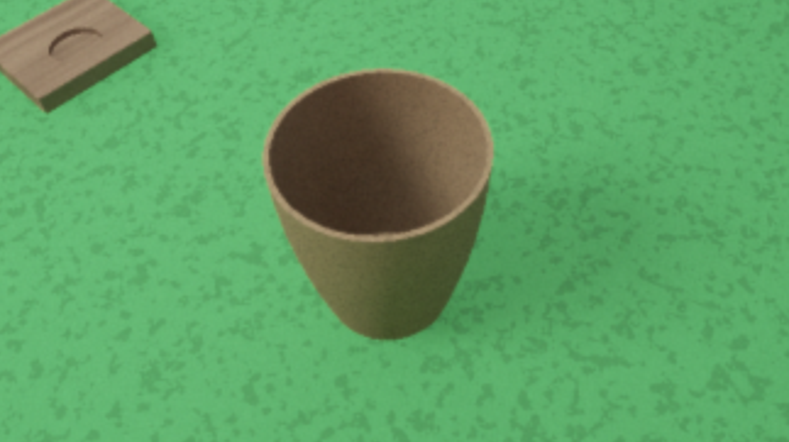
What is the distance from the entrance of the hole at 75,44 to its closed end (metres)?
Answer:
0.004 m
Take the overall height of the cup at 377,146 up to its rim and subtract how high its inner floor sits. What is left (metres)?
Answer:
0.073 m
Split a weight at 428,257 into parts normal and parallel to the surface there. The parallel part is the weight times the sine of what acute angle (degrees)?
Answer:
86 deg
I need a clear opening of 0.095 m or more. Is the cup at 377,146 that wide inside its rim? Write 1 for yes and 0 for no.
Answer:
0
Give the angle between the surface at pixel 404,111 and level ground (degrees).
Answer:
86 deg
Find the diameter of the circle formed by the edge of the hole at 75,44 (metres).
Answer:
0.025 m
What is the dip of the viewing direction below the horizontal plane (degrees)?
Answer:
53 deg
